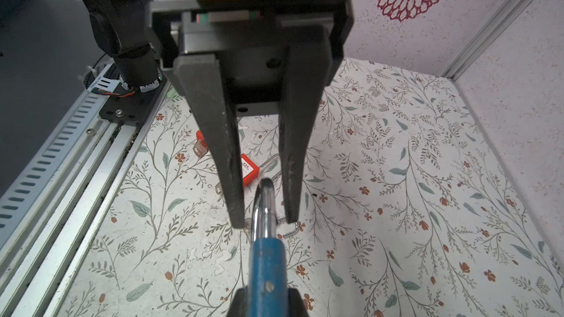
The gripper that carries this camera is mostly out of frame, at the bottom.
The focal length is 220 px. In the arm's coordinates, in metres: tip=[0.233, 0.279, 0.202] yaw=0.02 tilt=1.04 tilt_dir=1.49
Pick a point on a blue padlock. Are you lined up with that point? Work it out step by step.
Blue padlock: at (266, 301)
Spot straight below the gripper: (265, 300)
Gap right in the picture ≈ -0.005 m
Gap up in the picture ≈ -0.003 m
Picture right, in the arm's axes = (cos(yaw), sin(yaw)) = (cos(0.02), sin(0.02)) = (1.000, 0.020)
Picture up, in the arm's axes = (-sin(yaw), cos(yaw)) = (-0.020, 1.000)
Move = gap right × picture right + gap up × picture up = -0.005 × (1.000, 0.020) + (-0.003) × (-0.020, 1.000) = (-0.005, -0.003) m
Target = tip + move = (0.233, 0.279) + (-0.005, -0.003) = (0.228, 0.276) m
Length of the move = √((-0.005)² + (-0.003)²) = 0.006 m
Lined up (within 0.02 m)? 0.006 < 0.02, so yes
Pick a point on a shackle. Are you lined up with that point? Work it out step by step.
Shackle: at (264, 204)
Spot straight below the gripper: (265, 300)
Gap right in the picture ≈ -0.004 m
Gap up in the picture ≈ 0.032 m
Picture right, in the arm's axes = (cos(yaw), sin(yaw)) = (cos(0.02), sin(0.02)) = (1.000, 0.020)
Picture up, in the arm's axes = (-sin(yaw), cos(yaw)) = (-0.020, 1.000)
Move = gap right × picture right + gap up × picture up = -0.004 × (1.000, 0.020) + 0.032 × (-0.020, 1.000) = (-0.005, 0.032) m
Target = tip + move = (0.233, 0.279) + (-0.005, 0.032) = (0.228, 0.311) m
Length of the move = √((-0.005)² + 0.032²) = 0.032 m
Lined up (within 0.02 m)? 0.032 ≥ 0.02, so no
